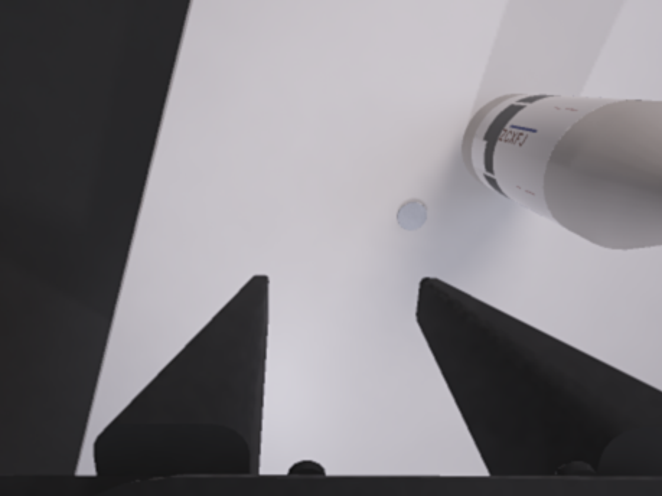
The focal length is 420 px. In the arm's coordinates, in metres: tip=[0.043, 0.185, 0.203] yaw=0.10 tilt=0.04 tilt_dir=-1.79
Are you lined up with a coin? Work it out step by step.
Coin: pixel (411, 215)
Where the gripper would land: (318, 193)
Offset right in the picture ≈ 0.061 m
Offset up in the picture ≈ -0.013 m
Picture right, in the arm's axes = (cos(yaw), sin(yaw)) = (cos(0.10), sin(0.10)) = (0.995, 0.100)
Picture up, in the arm's axes = (-sin(yaw), cos(yaw)) = (-0.100, 0.995)
Move = offset right * picture right + offset up * picture up = 0.061 * (0.995, 0.100) + (-0.013) * (-0.100, 0.995) = (0.062, -0.007) m
Target = tip + move = (0.043, 0.185) + (0.062, -0.007) = (0.105, 0.178) m
Distance to move = sqrt(0.062^2 + (-0.007)^2) = 0.062 m
Lined up (within 0.02 m)? 0.062 >= 0.02, so no
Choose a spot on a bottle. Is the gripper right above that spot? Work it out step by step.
Bottle: pixel (616, 170)
Where the gripper would land: (318, 193)
Offset right in the picture ≈ 0.094 m
Offset up in the picture ≈ 0.040 m
Picture right, in the arm's axes = (cos(yaw), sin(yaw)) = (cos(0.10), sin(0.10)) = (0.995, 0.100)
Picture up, in the arm's axes = (-sin(yaw), cos(yaw)) = (-0.100, 0.995)
Move = offset right * picture right + offset up * picture up = 0.094 * (0.995, 0.100) + 0.040 * (-0.100, 0.995) = (0.090, 0.049) m
Target = tip + move = (0.043, 0.185) + (0.090, 0.049) = (0.133, 0.234) m
Distance to move = sqrt(0.090^2 + 0.049^2) = 0.102 m
Lined up (within 0.02 m)? 0.102 >= 0.02, so no
